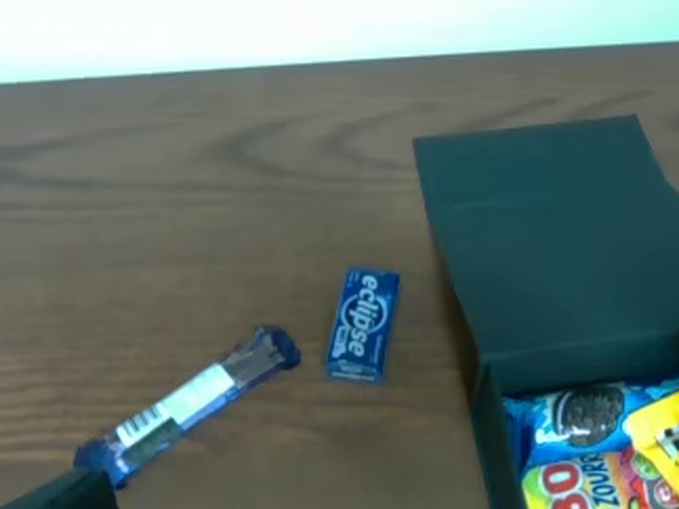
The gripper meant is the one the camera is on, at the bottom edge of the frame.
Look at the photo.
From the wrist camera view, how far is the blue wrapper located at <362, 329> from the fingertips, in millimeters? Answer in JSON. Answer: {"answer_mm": 365}
